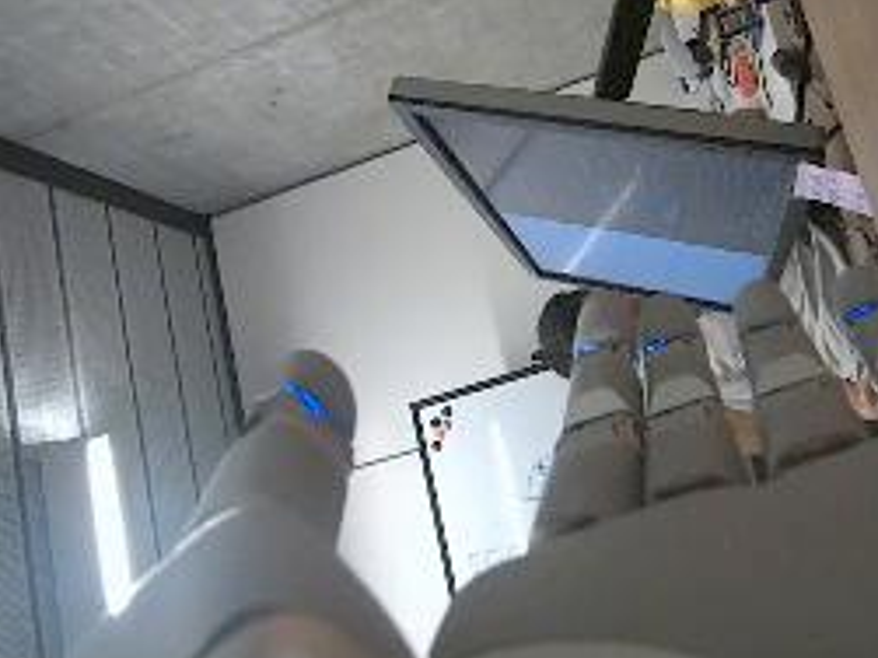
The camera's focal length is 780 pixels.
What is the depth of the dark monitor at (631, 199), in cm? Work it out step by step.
Actual size ≈ 36.4 cm
Edge pixels: (449, 177), (800, 220)
Size in pixels = sqrt((800 - 449)^2 + (220 - 177)^2) = 354 px
Depth = focal length * actual size / size in pixels = 780 * 36.4 / 354 = 80.2 cm
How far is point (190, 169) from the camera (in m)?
2.35
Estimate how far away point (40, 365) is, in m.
1.84
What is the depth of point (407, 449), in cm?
242.4
